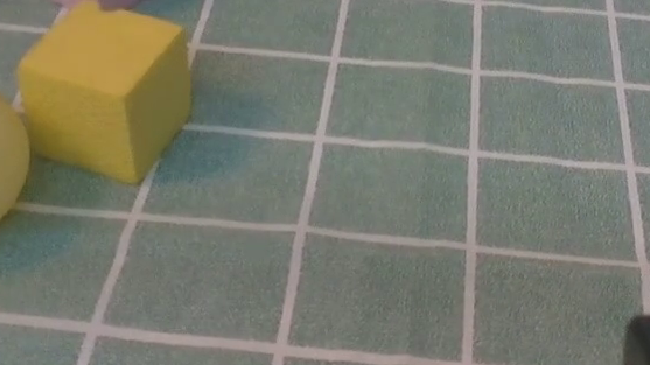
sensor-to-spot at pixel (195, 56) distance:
35 cm
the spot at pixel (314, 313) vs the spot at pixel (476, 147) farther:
The spot at pixel (476, 147)
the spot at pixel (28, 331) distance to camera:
28 cm
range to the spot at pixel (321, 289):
29 cm
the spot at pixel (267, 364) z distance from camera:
27 cm
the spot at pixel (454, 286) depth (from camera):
29 cm
